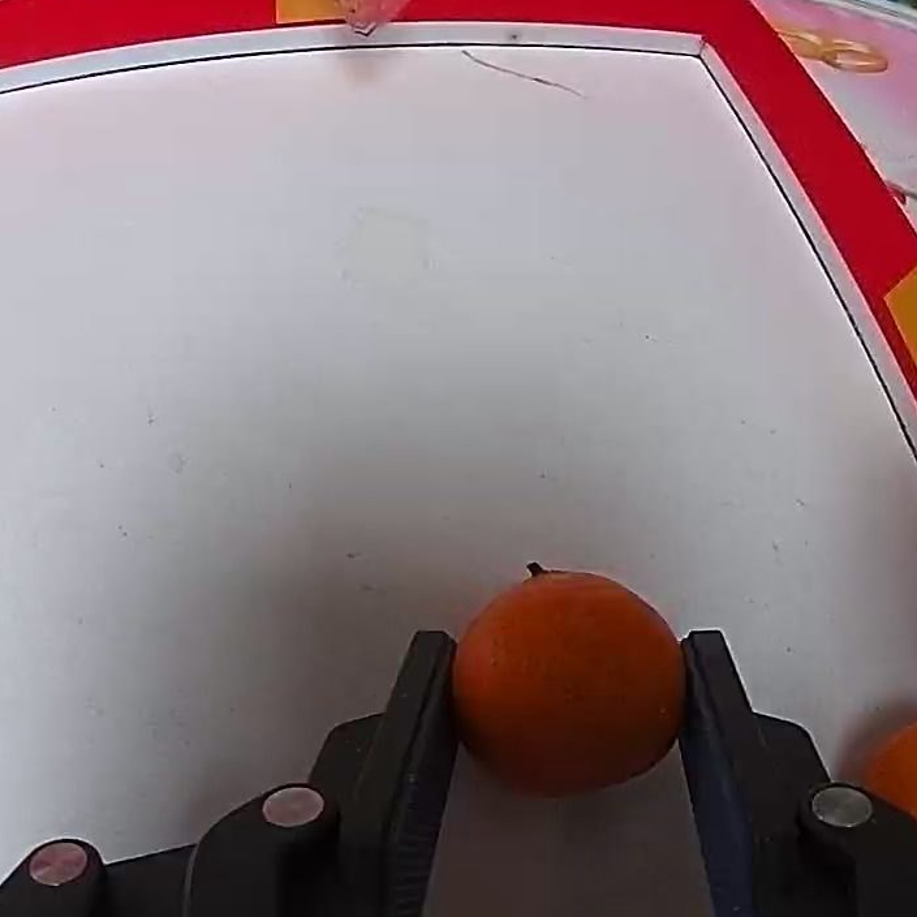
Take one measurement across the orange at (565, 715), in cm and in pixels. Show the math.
True span ~ 3.1 cm
Edges: (559, 795), (577, 572)
Span in pixels = sqrt((577 - 559)**2 + (795 - 572)**2) = 224 px
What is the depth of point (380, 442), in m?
0.146
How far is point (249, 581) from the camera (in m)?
0.128
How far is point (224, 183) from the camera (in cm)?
16.5
